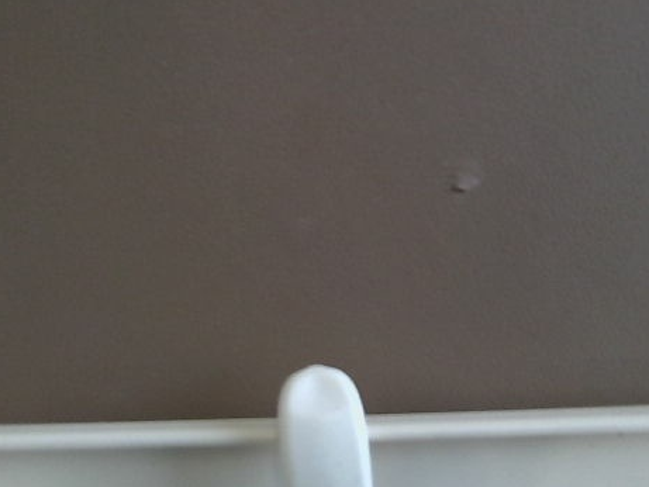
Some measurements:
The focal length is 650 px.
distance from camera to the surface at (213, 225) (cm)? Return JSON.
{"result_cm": 14}
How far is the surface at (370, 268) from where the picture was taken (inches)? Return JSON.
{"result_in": 6}
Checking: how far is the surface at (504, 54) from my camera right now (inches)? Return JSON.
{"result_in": 5}
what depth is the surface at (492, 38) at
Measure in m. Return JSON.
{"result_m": 0.13}
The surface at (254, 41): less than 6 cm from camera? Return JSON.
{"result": false}
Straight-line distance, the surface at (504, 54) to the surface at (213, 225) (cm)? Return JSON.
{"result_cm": 7}
